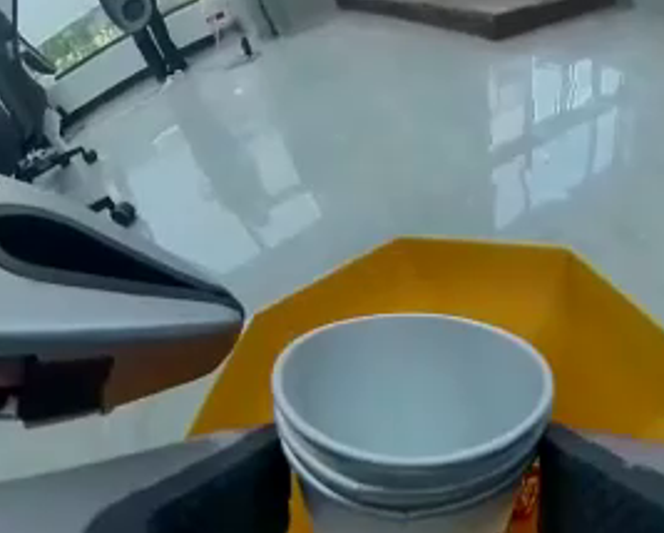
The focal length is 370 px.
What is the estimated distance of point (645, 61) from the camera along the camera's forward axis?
0.72 m

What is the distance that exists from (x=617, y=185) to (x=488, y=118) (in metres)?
0.36

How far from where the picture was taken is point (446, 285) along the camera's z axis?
201mm

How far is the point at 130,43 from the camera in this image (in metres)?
2.83

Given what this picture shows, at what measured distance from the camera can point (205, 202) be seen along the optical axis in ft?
3.14

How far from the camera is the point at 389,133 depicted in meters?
0.86

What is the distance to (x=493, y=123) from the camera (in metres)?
0.75

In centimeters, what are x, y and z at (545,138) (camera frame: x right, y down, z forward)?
(42.4, -26.0, 64.9)

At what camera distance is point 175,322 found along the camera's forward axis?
11.0 cm

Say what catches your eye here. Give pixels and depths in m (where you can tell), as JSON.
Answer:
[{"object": "orange trash bin", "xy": [632, 342], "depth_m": 0.134}, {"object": "stacked paper cups", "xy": [414, 429]}]

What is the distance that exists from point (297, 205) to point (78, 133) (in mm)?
2636

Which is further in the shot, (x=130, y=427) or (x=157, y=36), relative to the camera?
(x=157, y=36)

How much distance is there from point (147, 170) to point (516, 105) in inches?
48.05

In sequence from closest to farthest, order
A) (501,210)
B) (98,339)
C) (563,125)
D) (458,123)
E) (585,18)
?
(98,339) < (501,210) < (563,125) < (458,123) < (585,18)

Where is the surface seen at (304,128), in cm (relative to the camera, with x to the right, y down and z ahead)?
(-8.7, -39.6, 105.5)

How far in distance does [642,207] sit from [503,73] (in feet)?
2.09

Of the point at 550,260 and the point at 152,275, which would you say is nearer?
the point at 152,275

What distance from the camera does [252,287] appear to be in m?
0.67
